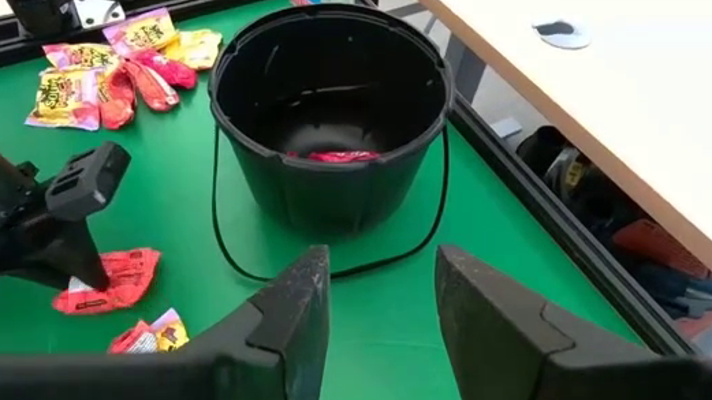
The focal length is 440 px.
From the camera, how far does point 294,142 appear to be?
43.7 centimetres

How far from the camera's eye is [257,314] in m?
0.069

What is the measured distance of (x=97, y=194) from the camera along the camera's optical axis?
0.254m

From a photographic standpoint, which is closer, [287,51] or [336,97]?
[287,51]

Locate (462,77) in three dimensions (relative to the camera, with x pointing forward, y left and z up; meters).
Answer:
(1.130, -0.270, 0.313)

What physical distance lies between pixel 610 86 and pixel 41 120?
2.032ft

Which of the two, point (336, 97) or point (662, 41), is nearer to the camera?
point (336, 97)

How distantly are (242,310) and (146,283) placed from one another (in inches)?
12.50

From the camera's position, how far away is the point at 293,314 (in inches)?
2.72

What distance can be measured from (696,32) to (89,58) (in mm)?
741

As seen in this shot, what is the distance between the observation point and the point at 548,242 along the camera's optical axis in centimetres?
40.9

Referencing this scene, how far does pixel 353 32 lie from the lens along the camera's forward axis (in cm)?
38.4

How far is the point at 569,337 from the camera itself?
63 millimetres

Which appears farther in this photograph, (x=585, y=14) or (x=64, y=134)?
(x=585, y=14)

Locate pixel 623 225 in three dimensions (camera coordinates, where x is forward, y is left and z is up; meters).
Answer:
(0.857, -0.508, -0.049)

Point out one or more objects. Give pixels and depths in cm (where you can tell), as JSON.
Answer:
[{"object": "black bucket", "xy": [330, 113], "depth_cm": 44.3}, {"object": "mat", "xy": [369, 339], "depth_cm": 34.9}, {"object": "red candy", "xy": [342, 159]}]

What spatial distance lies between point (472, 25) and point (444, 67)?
263 millimetres

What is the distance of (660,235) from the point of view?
0.814m
